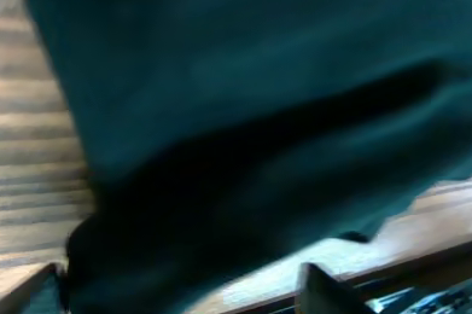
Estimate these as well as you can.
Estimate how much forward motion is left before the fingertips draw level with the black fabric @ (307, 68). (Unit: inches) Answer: 0.9 in.
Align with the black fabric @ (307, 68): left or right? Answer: Right.
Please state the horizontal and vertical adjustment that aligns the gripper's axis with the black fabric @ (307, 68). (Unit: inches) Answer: Right 1.2 in / up 1.8 in.
